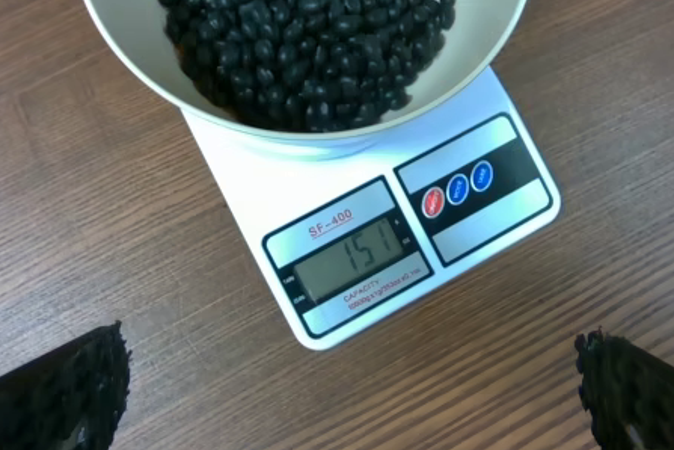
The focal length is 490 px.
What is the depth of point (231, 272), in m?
0.253
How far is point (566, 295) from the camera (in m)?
0.263
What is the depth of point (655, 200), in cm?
27.6
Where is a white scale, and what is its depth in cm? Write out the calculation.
Pixel: (373, 222)
Edges: (245, 238), (508, 99)
Size in pixels = √((508 − 245)² + (238 − 99)²) = 297 px
Real size ≈ 15.1 cm
Distance = focal length × real size ÷ size in pixels = 490 × 15.1 ÷ 297 = 24.9 cm
